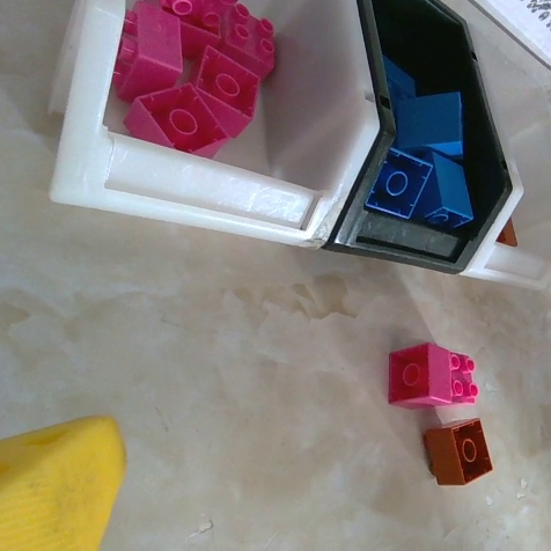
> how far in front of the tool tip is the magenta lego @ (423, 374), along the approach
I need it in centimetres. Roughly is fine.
14
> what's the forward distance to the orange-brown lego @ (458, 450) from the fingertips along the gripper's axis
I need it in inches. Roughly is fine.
5
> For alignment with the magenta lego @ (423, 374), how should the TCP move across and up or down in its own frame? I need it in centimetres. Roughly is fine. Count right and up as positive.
4, -9
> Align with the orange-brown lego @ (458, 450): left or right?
right
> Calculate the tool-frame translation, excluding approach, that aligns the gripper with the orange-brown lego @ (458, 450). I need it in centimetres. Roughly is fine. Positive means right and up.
7, -14
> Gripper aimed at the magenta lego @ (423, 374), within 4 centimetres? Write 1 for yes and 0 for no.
0
